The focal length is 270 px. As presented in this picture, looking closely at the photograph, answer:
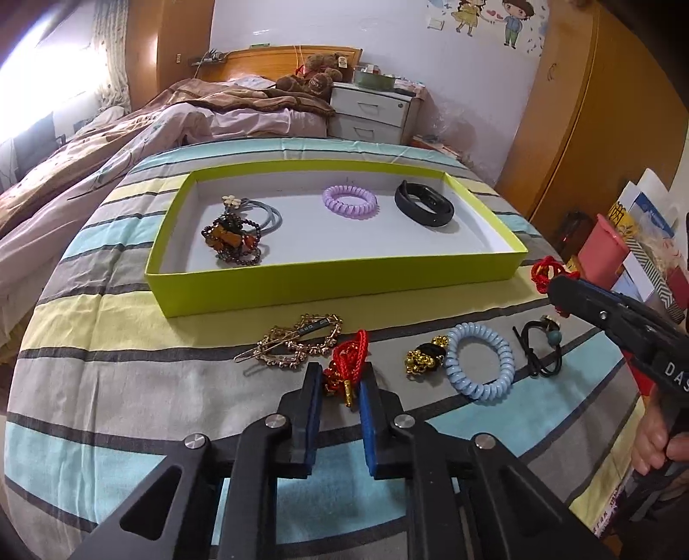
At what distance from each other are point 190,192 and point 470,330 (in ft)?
0.83

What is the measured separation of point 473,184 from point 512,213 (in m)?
0.09

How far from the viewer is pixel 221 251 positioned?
6.40 inches

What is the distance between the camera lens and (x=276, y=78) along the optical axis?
129.7 cm

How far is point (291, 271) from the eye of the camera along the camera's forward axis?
0.436 feet

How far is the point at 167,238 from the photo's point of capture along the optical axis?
0.478ft

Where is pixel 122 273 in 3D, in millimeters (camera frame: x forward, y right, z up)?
(147, -163, 21)

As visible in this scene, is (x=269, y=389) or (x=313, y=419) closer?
(x=313, y=419)

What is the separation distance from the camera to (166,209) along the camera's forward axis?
0.684ft

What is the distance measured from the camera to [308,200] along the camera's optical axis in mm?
233

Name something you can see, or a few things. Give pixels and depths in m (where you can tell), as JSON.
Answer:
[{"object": "green tray", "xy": [336, 280], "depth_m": 0.149}, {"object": "purple coil tie", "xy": [350, 203]}, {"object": "gold hair clip", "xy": [297, 340], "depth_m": 0.142}, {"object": "blue coil tie", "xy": [478, 364]}, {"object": "beaded bracelet", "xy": [233, 241]}, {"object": "black elastic", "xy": [538, 349], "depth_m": 0.161}]

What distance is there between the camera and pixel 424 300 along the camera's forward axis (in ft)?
0.57

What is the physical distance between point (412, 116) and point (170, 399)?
149.3cm

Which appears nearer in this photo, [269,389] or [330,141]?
[269,389]

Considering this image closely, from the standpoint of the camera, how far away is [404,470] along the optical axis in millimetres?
65

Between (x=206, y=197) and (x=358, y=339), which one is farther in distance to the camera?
(x=206, y=197)

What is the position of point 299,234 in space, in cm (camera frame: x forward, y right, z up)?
(19.8, -3.3, 5.1)

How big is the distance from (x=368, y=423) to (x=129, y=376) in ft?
0.42
